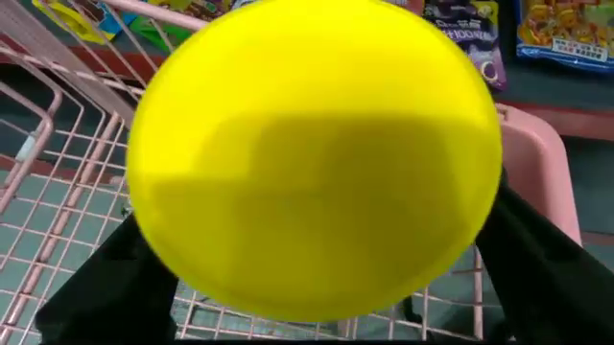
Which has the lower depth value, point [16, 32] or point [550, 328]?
Point [550, 328].
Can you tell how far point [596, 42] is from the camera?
About 42cm.
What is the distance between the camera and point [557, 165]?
About 15cm.
